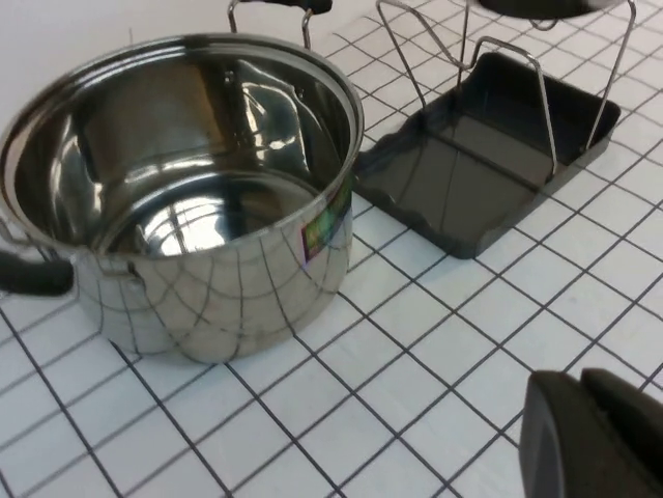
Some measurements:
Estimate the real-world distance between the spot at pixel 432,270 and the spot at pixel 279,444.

about 166 mm

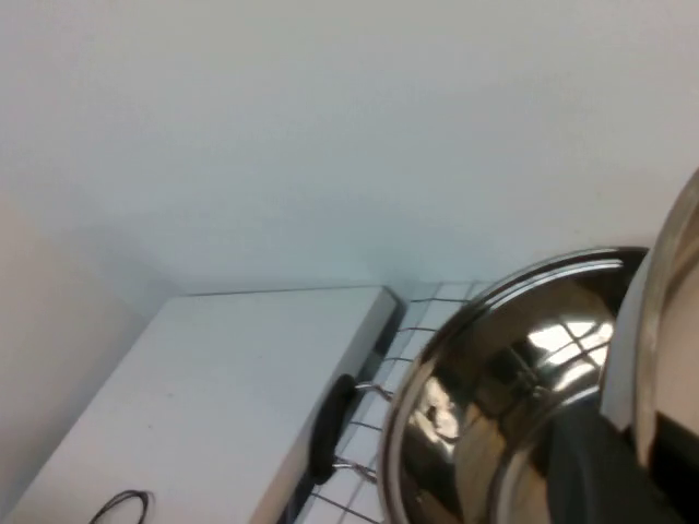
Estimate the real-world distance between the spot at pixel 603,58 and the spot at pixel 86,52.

about 521 mm

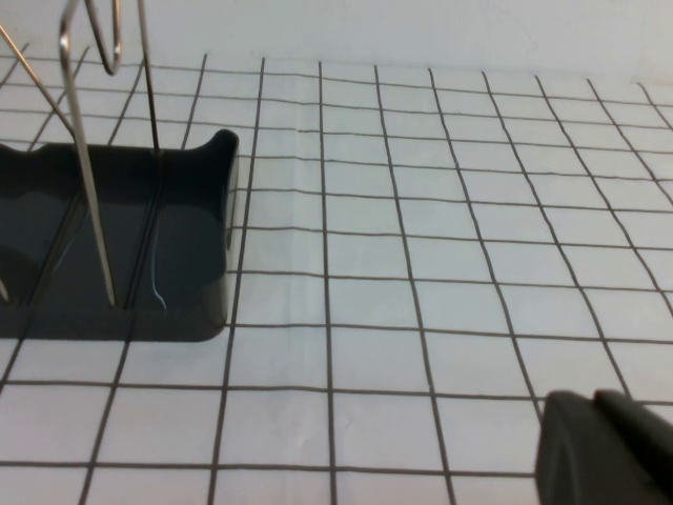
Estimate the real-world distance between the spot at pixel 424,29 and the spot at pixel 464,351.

about 342 mm

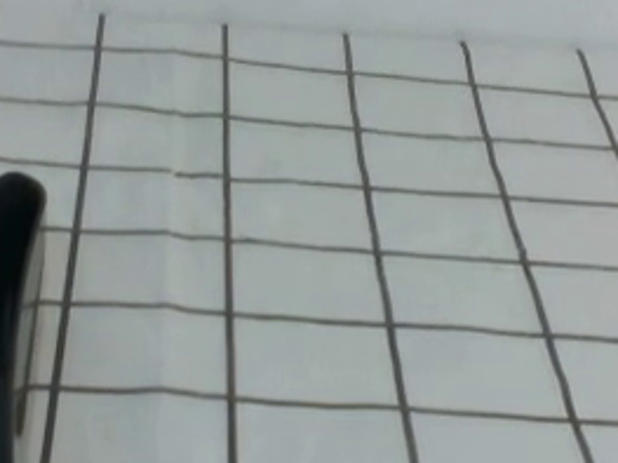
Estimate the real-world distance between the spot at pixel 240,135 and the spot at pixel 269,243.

about 71 mm

